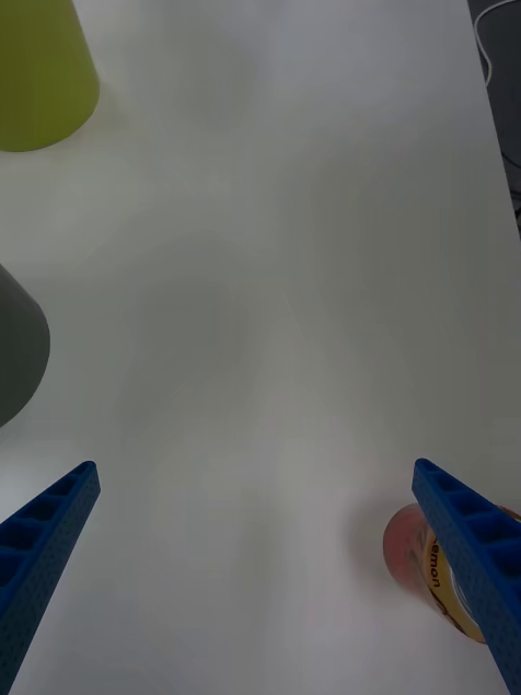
in the picture how much farther away the white table located at x=282, y=273 is than the spot at x=356, y=564
Use cm.
Answer: Around 8.7 cm.
in the picture how much farther away the spot at x=23, y=196 is than the can located at x=418, y=556
Use cm.
Answer: Around 21.5 cm.
in the picture how much farther away the spot at x=477, y=190 is than the spot at x=166, y=424
Use cm.
Answer: Around 6.6 cm.
in the picture how much farther away the spot at x=479, y=78 is than the spot at x=489, y=244
Use cm.
Answer: Around 7.3 cm.
Guess how far the spot at x=212, y=298 is from the lens. Use cm.
Answer: Around 40.1 cm.
